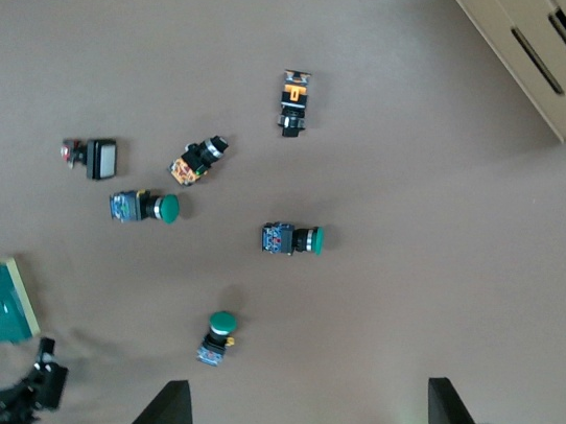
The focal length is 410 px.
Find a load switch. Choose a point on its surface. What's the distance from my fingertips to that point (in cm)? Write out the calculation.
Where the fingertips would meet: at (310, 385), depth ≈ 16.4 cm
Load switch: at (102, 159), depth ≈ 49.9 cm
Ahead = object depth − fingertip depth = 49.9 − 16.4 = 33.5 cm
Right of the fingertips ≈ -28.0 cm
Down from the fingertips ≈ -15.9 cm
Total distance = √(ahead² + right² + down²) = √(33.5² + (-28.0)² + (-15.9)²) = 46.5 cm
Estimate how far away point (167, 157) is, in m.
0.524
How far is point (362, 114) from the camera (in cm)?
50.6
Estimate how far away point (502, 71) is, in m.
0.488
